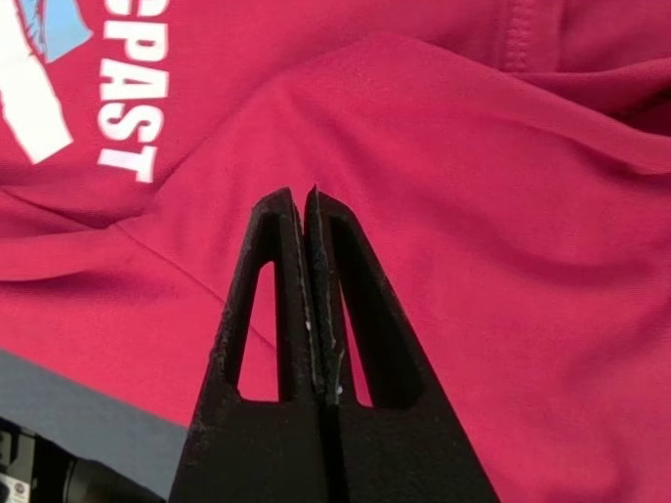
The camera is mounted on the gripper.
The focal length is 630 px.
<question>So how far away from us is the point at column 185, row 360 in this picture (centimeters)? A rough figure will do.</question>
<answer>23 cm.</answer>
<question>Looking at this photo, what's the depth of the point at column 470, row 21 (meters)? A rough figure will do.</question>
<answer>0.19 m.</answer>
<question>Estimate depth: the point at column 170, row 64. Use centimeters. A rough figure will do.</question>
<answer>21 cm.</answer>
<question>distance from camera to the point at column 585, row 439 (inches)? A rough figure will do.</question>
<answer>8 in.</answer>
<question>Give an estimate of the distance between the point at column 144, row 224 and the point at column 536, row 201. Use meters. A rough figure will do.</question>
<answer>0.13 m.</answer>
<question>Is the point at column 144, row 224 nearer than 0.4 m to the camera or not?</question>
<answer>Yes.</answer>
